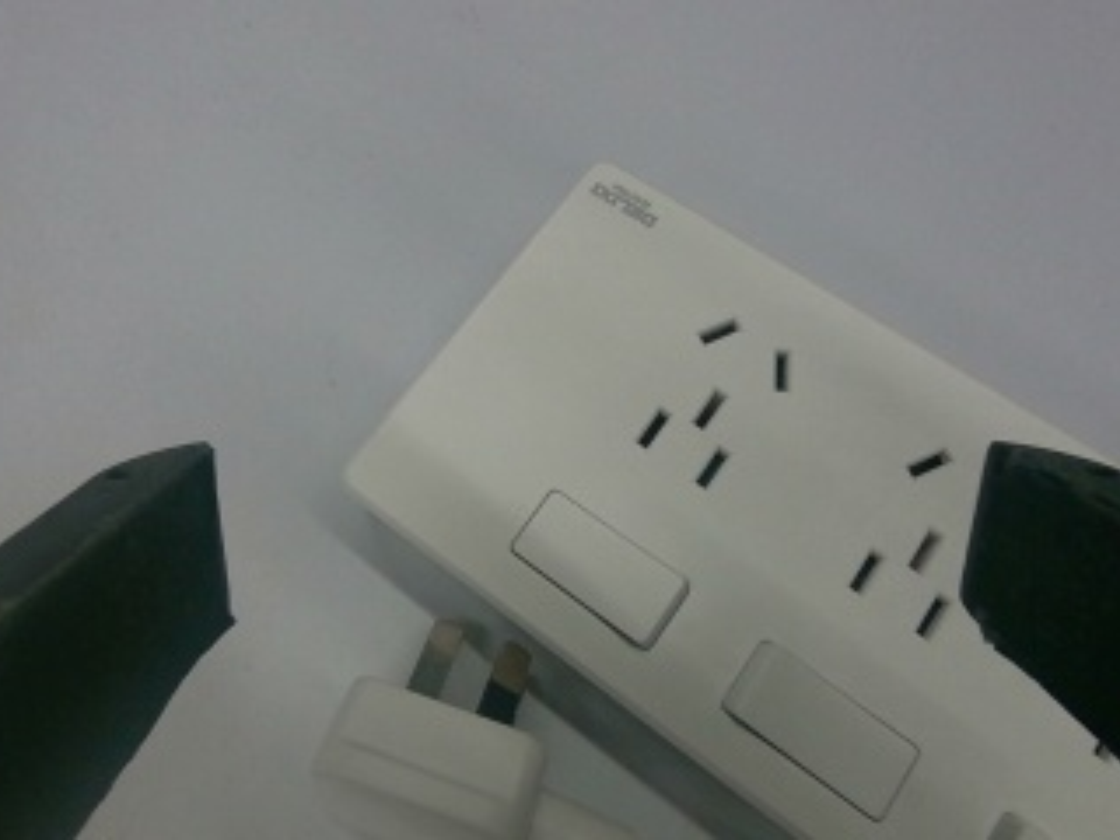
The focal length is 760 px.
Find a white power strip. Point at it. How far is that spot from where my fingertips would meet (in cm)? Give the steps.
Where the fingertips would meet: pixel (580, 463), depth ≈ 11.2 cm
White power strip: pixel (673, 456), depth ≈ 13.8 cm
Forward = object depth - fingertip depth = 13.8 - 11.2 = 2.6 cm
Right of the fingertips ≈ 1.9 cm
Down from the fingertips ≈ 0.0 cm
Distance = √(forward² + right² + down²) = √(2.6² + 1.9² + 0.0²) = 3.2 cm
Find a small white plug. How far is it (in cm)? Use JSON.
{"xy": [425, 771], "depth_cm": 11.7}
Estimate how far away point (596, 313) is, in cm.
14.7
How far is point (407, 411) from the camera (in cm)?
14.5
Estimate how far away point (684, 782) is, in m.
0.144
